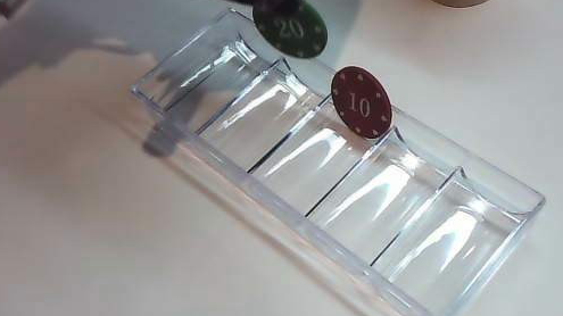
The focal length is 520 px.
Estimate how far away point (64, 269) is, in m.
0.259
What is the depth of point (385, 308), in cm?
23.2
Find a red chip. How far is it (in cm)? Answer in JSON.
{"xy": [362, 101], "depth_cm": 25.5}
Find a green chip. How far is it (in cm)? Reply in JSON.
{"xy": [298, 33], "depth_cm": 24.9}
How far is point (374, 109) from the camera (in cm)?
25.3
